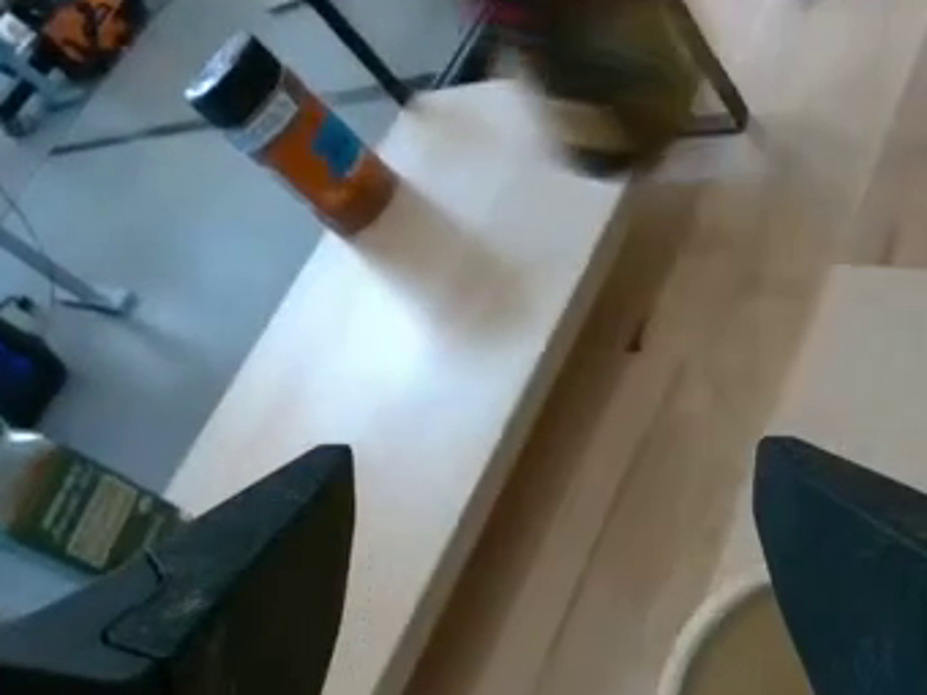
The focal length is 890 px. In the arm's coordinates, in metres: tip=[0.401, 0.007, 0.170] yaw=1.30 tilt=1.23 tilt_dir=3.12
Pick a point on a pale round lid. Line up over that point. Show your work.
Pale round lid: pixel (718, 688)
Spot straight below the gripper: (769, 685)
Error right in the picture ≈ -0.009 m
Error up in the picture ≈ 0.001 m
Picture right, in the arm's axes = (cos(yaw), sin(yaw)) = (cos(1.30), sin(1.30)) = (0.267, 0.964)
Picture up, in the arm's axes = (-sin(yaw), cos(yaw)) = (-0.964, 0.267)
Move = error right × picture right + error up × picture up = -0.009 × (0.267, 0.964) + 0.001 × (-0.964, 0.267) = (-0.003, -0.008) m
New position = tip + move = (0.401, 0.007) + (-0.003, -0.008) = (0.398, -0.001) m
Distance to move = √((-0.003)² + (-0.008)²) = 0.009 m
Lined up already (within 0.02 m)? 0.009 < 0.02, so yes
